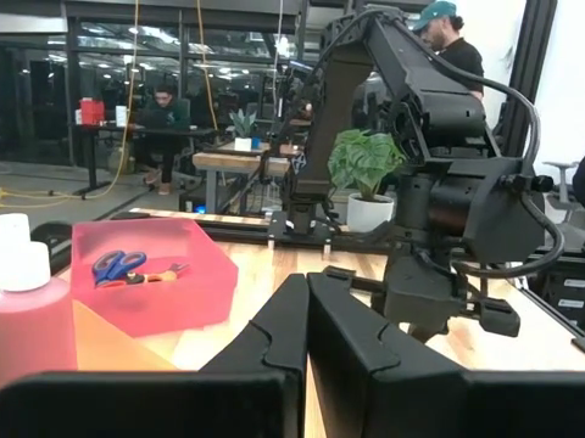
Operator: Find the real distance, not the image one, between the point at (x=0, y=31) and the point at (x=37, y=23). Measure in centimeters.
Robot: about 39.9 centimeters
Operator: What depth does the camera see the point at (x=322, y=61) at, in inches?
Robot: about 22.0 inches
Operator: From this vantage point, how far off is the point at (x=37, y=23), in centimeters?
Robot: about 406.7 centimeters
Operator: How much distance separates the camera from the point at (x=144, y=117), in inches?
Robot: about 144.1 inches
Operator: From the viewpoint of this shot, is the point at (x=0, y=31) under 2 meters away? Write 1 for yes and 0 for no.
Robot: 0
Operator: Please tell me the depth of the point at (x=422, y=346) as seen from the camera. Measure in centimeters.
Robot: about 6.6 centimeters
